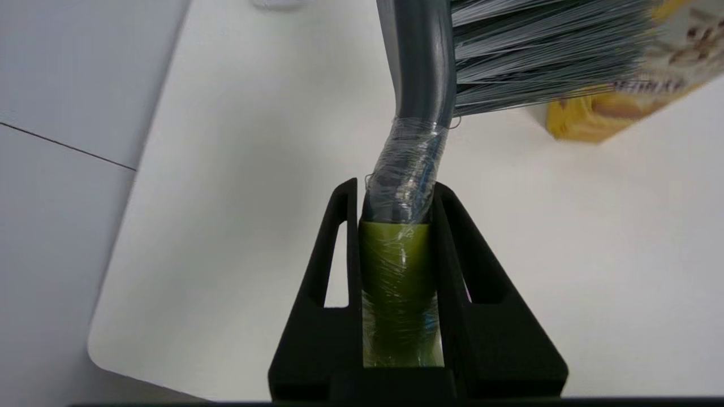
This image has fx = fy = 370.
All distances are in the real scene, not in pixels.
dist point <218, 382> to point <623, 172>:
17 inches.
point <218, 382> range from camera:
13 inches.
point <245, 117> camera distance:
15 inches.
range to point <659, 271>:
13 inches.
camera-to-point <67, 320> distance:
14 inches.
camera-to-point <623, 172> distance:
13 inches.
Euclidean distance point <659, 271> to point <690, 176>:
4 inches.
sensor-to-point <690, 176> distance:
13 inches.
